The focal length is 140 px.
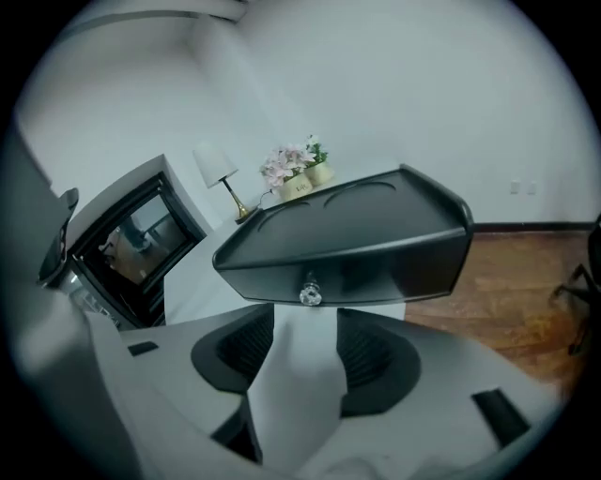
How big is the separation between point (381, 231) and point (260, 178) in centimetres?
122.6

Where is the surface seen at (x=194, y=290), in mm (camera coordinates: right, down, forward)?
(-267, 131, 291)

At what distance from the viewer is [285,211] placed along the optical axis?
0.681 ft

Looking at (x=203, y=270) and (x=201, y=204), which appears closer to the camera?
(x=203, y=270)

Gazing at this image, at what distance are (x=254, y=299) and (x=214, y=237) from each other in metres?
0.605

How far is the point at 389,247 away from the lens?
0.250 ft

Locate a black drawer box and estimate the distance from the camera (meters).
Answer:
(346, 239), 0.098 meters

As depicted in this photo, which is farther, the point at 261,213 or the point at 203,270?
the point at 203,270

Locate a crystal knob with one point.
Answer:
(309, 296)

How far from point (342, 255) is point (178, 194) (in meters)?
1.244

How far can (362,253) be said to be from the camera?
3.29 inches

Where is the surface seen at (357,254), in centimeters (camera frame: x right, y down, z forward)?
(3.5, 1.0, 8.5)

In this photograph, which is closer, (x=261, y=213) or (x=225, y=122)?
(x=261, y=213)

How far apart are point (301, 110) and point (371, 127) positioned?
0.504 metres

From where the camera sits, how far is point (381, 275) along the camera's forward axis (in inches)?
3.49

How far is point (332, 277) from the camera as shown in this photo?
116 mm

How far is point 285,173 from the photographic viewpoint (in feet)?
1.275

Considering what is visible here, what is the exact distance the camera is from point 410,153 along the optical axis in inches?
26.34

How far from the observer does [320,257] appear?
0.324 feet
